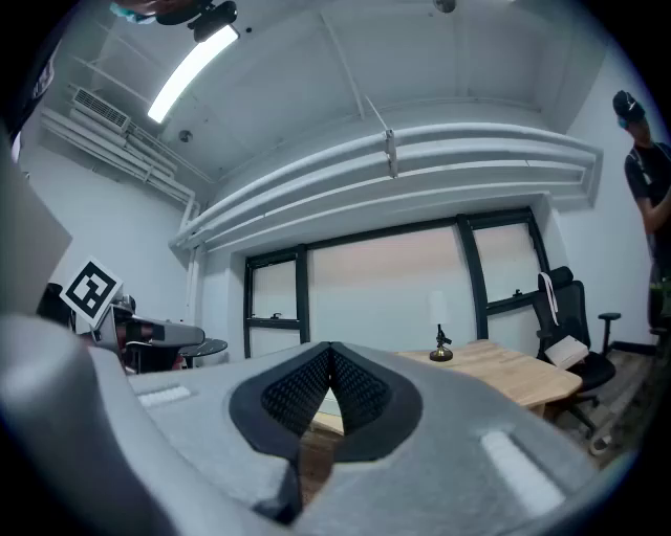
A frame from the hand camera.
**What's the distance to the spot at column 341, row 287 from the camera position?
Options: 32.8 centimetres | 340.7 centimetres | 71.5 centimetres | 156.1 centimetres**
156.1 centimetres

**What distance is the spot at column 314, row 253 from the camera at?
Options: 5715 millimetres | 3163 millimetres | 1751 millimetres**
1751 millimetres

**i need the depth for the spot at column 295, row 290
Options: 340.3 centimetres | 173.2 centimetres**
173.2 centimetres

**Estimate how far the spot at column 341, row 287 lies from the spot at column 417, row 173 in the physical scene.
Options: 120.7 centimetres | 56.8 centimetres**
120.7 centimetres

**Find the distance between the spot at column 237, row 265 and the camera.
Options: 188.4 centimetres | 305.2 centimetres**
188.4 centimetres

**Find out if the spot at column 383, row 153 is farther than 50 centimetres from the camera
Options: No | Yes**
Yes

